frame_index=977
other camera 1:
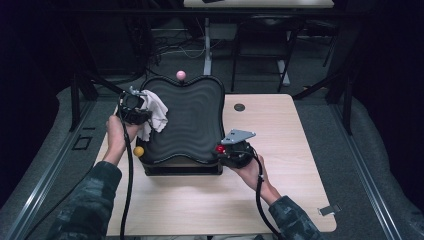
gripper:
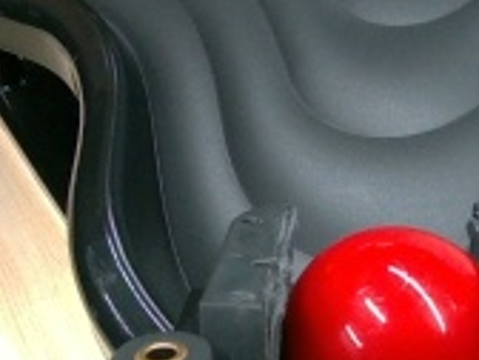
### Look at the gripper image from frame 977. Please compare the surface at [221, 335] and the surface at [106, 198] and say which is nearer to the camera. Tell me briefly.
the surface at [221, 335]

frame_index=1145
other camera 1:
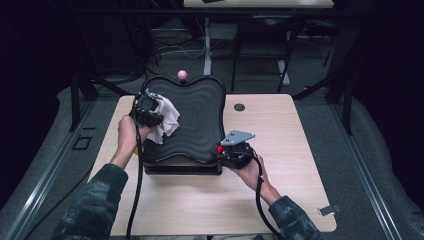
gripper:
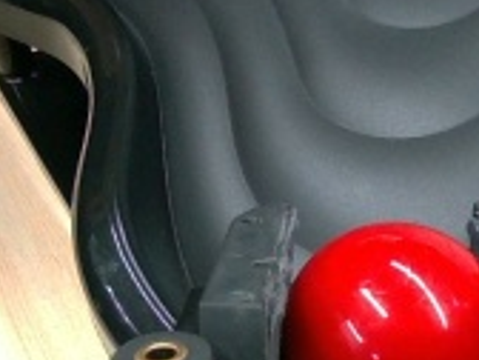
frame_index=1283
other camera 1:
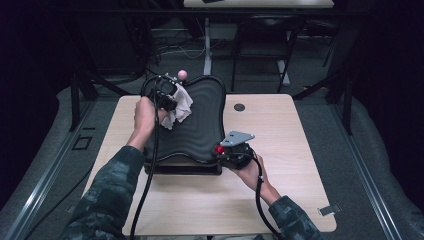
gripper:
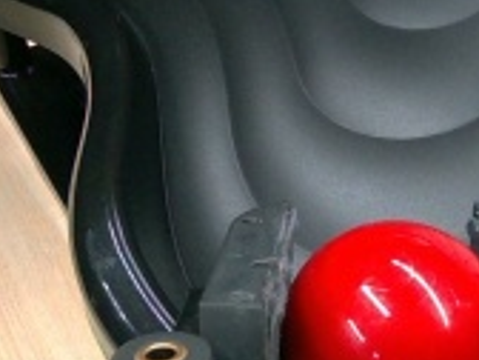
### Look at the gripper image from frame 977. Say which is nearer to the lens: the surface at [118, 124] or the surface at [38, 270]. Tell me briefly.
Closer: the surface at [118, 124]

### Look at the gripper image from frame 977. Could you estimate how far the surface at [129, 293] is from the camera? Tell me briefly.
Close to 10.6 centimetres.

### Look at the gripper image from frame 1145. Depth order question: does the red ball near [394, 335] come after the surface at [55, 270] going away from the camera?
No.

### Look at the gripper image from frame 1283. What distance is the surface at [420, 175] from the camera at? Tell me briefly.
It's roughly 14.8 centimetres from the lens.

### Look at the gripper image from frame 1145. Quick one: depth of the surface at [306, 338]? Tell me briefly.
The depth is 8.2 centimetres.

